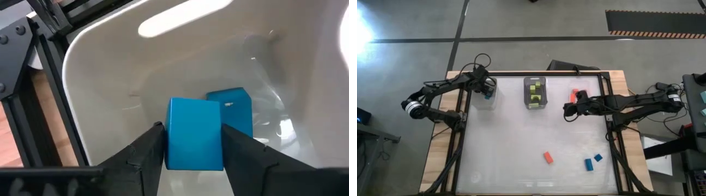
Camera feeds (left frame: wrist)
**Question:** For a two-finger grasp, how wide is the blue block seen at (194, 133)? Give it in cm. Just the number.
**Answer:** 3.0

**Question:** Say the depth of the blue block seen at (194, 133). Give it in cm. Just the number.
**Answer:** 9.6

